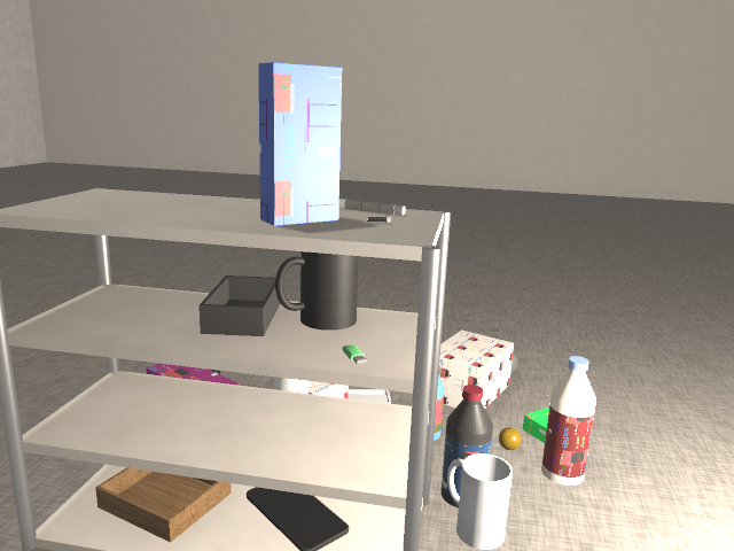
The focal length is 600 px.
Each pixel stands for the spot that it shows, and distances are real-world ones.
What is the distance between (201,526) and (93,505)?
16.9cm

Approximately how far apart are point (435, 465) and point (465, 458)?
0.470 feet

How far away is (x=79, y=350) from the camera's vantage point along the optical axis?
0.703 metres

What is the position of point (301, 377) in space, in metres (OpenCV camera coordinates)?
(-0.073, 0.112, 0.659)

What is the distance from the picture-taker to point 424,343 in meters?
0.612

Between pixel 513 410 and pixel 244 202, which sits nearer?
pixel 244 202

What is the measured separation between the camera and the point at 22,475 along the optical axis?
76.6 centimetres

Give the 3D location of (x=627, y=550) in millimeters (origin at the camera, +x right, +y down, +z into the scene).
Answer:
(366, 385, 837)

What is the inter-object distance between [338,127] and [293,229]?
0.423 ft

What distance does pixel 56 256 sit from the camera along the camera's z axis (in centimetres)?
221.0

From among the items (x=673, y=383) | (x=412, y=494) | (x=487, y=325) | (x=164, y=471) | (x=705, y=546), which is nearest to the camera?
(x=412, y=494)

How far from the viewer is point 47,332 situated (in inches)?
28.58

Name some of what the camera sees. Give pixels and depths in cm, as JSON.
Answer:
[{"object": "ball", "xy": [509, 439], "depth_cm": 105.2}, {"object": "phone", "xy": [299, 518], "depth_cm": 84.2}, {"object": "mug", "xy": [482, 499], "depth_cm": 80.7}, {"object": "box", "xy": [474, 366], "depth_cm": 117.1}]

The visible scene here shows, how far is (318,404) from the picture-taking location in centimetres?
87.7

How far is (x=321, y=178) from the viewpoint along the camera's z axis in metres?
0.683

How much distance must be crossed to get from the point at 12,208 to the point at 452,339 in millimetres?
879

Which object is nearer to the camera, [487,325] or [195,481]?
[195,481]

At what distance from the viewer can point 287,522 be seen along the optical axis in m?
0.832
